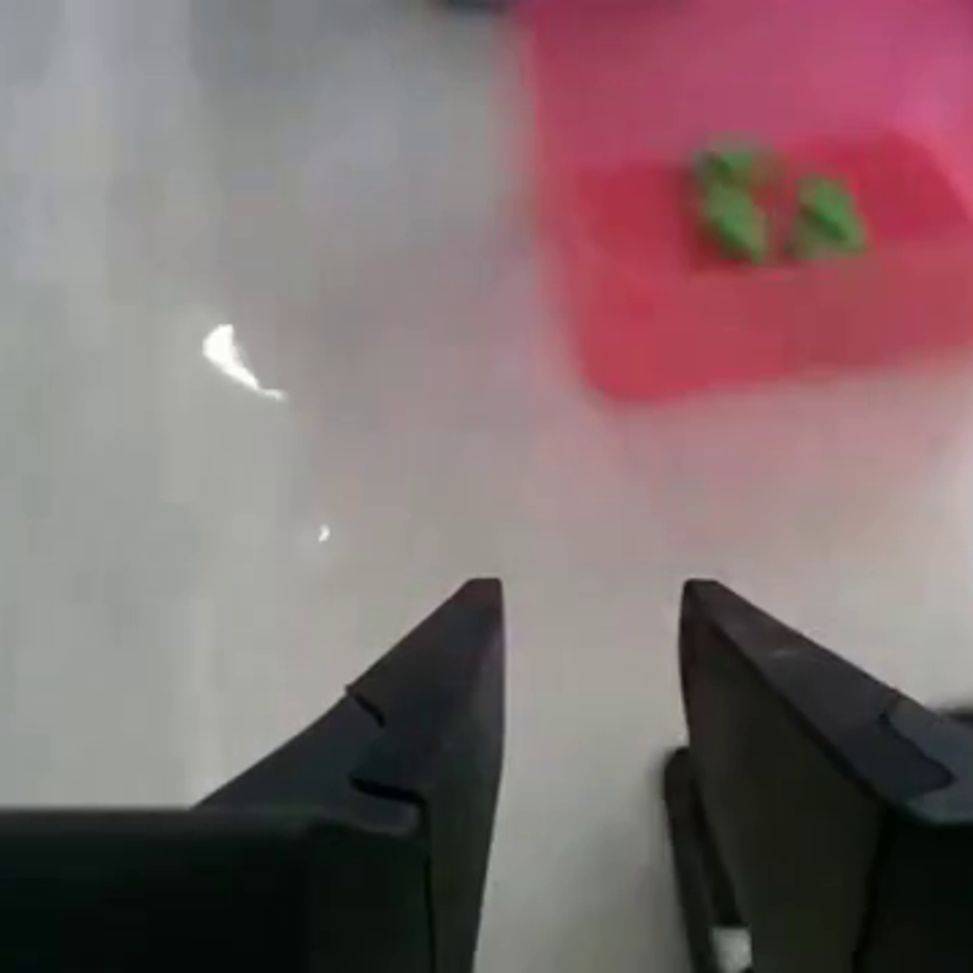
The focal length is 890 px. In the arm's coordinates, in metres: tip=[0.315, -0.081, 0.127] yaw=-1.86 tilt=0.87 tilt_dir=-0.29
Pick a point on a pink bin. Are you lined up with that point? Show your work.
Pink bin: at (952, 104)
Where the gripper would land if lowered straight down: (572, 812)
Error right in the image ~ 0.139 m
Error up in the image ~ 0.238 m
Image right, in the arm's axes = (cos(yaw), sin(yaw)) = (cos(-1.86), sin(-1.86)) = (-0.285, -0.958)
Image up, in the arm's axes = (-sin(yaw), cos(yaw)) = (0.958, -0.285)
Move = error right * image right + error up * image up = 0.139 * (-0.285, -0.958) + 0.238 * (0.958, -0.285) = (0.188, -0.201) m
Target = tip + move = (0.315, -0.081) + (0.188, -0.201) = (0.503, -0.282) m
Distance to move = sqrt(0.188**2 + (-0.201)**2) = 0.275 m
Lined up (within 0.02 m)? 0.275 >= 0.02, so no
